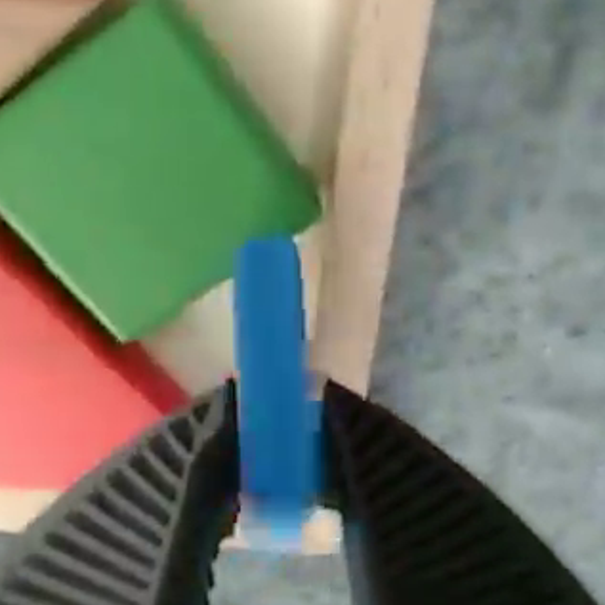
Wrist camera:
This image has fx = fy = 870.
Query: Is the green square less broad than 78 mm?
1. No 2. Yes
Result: 2. Yes
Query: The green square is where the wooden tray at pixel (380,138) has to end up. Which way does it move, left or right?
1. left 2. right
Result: 1. left
